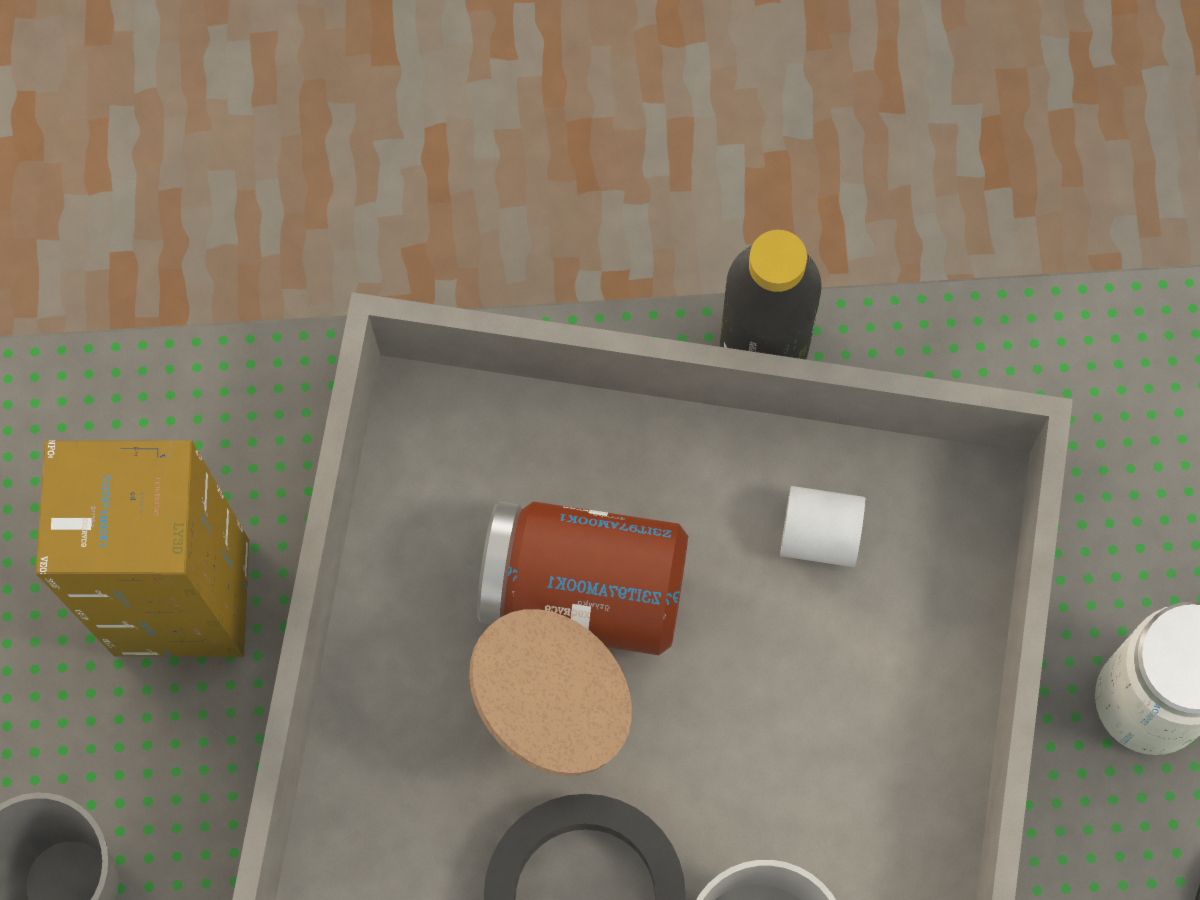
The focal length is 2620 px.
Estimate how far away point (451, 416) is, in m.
1.506
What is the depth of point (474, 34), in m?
2.574
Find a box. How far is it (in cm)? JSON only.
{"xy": [143, 547], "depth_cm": 127.9}
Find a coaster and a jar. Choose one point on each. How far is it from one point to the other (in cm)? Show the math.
Coaster: pixel (550, 692), depth ≈ 138.0 cm
Jar: pixel (585, 571), depth ≈ 140.6 cm
Offset across the image ≈ 6.5 cm
Depth offset = 140.6 - 138.0 = 2.6 cm
Total distance = √(offset across the image² + depth offset²) = √(6.5² + 2.6²) = 7.0 cm
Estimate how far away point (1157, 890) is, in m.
1.431
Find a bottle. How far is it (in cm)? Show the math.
Position in the image: (771, 297)
Opposite edges: (726, 284), (819, 298)
Span in the image = √((819 - 726)² + (298 - 284)²) = 94 px
True span ≈ 5.1 cm
Depth = focal length × true span / span in the image = 2620 × 5.1 / 94 = 142.1 cm
